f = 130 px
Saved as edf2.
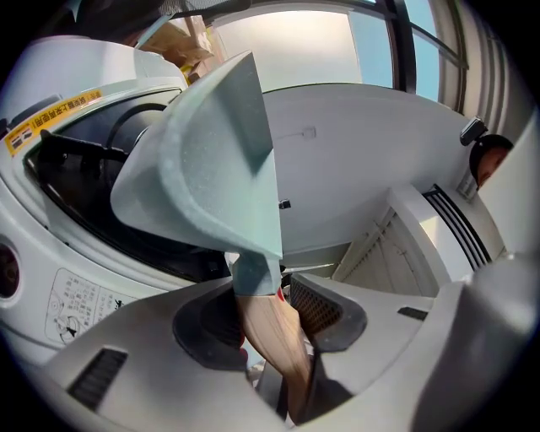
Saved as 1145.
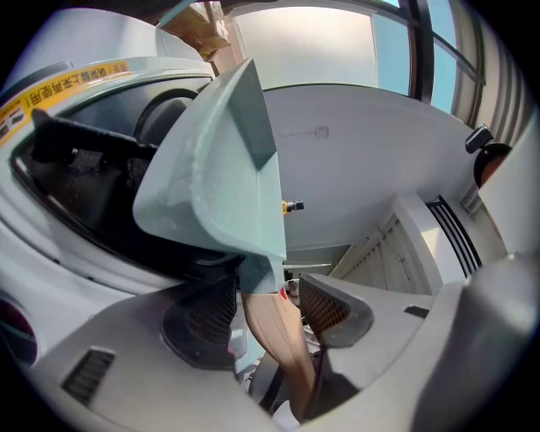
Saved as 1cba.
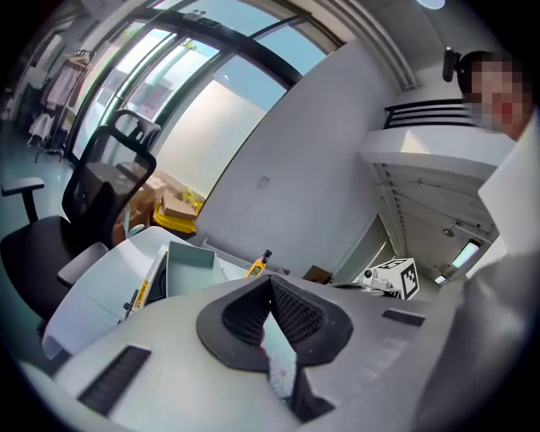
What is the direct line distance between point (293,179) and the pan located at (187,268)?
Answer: about 1.21 m
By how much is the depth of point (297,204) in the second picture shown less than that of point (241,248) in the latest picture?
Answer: 0.95 m
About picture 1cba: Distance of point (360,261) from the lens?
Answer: about 2.74 m
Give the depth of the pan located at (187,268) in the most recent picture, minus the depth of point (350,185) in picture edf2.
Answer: -0.96 m
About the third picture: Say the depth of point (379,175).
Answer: about 1.54 m
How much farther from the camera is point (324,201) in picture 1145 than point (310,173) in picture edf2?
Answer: 0.25 m
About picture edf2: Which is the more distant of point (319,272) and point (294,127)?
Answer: point (319,272)
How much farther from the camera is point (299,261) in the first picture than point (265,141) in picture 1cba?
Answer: 2.27 m
